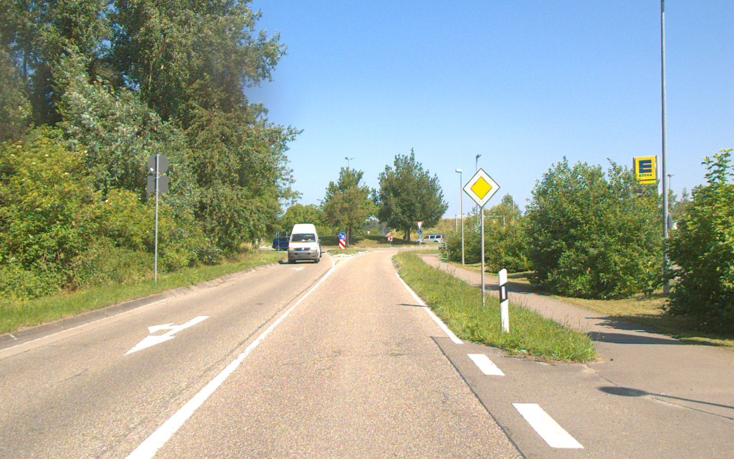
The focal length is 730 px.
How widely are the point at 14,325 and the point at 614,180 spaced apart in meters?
18.5

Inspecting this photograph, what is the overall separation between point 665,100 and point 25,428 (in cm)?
1878

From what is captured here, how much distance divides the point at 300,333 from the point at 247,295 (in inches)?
301

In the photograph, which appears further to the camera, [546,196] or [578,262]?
[546,196]

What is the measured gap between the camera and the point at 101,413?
636 cm

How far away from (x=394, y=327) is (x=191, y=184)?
22.7m

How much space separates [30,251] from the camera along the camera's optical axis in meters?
19.8

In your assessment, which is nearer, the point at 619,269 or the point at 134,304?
the point at 134,304

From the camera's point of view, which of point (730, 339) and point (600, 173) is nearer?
point (730, 339)

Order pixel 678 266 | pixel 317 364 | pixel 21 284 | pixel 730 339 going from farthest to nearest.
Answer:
pixel 21 284 → pixel 678 266 → pixel 730 339 → pixel 317 364

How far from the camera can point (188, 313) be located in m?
14.8

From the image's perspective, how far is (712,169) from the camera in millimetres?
14021

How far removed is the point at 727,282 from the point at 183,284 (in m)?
14.4

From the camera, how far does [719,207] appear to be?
12.6 metres

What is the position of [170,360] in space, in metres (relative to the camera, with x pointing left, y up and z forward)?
(2.44, -1.56, 9.09)

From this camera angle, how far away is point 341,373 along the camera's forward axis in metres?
8.29

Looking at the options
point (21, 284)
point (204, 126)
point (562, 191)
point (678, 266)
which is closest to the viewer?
point (678, 266)

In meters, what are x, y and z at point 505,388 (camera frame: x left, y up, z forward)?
(-1.42, -1.56, 7.48)

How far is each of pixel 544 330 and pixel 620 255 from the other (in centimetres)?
1147

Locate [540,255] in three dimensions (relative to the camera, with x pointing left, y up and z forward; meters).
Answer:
(-5.81, -0.83, 24.49)

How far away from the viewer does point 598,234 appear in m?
21.9

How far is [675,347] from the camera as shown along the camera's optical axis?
1046 cm

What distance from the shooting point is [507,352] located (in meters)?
9.87
